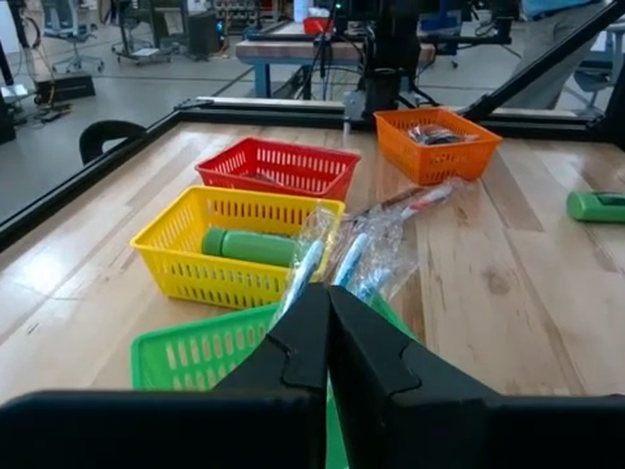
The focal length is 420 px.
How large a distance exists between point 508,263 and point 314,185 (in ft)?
0.78

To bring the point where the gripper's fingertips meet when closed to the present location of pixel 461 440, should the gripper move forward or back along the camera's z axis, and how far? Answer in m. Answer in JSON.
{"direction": "back", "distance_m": 0.069}

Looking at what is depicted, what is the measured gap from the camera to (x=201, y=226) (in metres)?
0.42

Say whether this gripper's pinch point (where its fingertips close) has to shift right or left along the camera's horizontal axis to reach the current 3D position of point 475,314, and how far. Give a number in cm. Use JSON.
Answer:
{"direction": "right", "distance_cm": 13.2}

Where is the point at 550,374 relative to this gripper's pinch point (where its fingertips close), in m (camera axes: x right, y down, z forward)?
(0.164, 0.079, 0.196)

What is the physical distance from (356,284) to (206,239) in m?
0.15

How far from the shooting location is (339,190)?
47.0 cm

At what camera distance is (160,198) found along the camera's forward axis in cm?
53.5

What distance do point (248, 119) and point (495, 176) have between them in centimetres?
45.0

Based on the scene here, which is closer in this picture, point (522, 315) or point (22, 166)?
point (522, 315)

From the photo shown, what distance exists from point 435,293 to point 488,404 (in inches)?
14.06

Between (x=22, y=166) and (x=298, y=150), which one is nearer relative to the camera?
(x=298, y=150)

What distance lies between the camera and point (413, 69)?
2.289ft

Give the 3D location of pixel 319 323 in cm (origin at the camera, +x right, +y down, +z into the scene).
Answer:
(0.1, 1.7, 8.1)

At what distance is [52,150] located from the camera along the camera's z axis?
299.9cm

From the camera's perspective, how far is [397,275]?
0.29 m

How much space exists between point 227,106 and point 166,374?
69.6 cm

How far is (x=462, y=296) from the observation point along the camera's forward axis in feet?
1.24

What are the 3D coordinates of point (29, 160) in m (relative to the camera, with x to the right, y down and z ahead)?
(-1.995, -0.519, 2.834)

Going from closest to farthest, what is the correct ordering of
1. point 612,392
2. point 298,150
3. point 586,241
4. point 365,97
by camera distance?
point 612,392, point 586,241, point 298,150, point 365,97

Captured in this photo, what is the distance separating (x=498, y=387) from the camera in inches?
11.66

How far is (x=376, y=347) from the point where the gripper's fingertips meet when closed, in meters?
0.04

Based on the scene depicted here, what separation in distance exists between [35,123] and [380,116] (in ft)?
12.76

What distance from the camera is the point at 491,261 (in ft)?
1.39

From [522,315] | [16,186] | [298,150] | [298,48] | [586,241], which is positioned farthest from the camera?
[16,186]

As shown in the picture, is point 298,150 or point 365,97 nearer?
point 298,150

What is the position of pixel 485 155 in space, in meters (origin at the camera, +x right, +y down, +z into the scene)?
(0.224, -0.103, 0.565)
